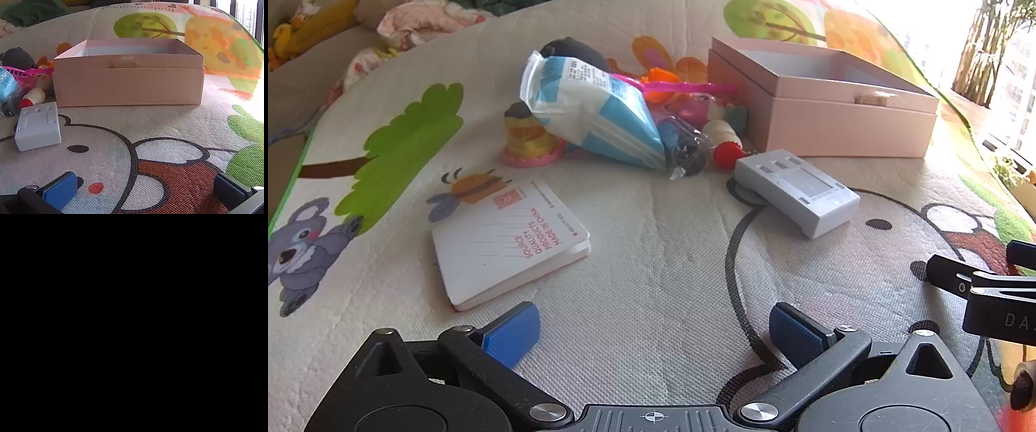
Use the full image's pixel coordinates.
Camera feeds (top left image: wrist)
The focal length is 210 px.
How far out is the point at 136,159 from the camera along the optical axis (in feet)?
0.584

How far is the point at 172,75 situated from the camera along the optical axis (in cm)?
25.9

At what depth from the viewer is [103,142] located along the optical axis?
0.667 feet

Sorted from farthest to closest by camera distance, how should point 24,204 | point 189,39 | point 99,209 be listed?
point 189,39
point 99,209
point 24,204

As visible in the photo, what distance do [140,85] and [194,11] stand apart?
434mm

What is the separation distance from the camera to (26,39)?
1.648 ft

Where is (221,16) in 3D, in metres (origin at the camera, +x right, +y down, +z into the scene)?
(0.273, -0.290, 0.566)

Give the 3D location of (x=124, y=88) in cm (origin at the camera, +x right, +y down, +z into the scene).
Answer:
(-0.9, -2.3, 26.8)

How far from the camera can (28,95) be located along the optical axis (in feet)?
0.875

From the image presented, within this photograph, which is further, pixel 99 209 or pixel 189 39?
pixel 189 39

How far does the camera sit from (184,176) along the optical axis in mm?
156

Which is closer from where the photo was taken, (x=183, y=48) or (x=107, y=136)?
(x=107, y=136)

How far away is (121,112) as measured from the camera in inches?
10.43

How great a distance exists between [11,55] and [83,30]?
0.659 feet

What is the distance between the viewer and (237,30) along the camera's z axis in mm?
544

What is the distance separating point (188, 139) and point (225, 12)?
58.5 cm

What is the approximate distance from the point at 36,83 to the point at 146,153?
0.213 metres
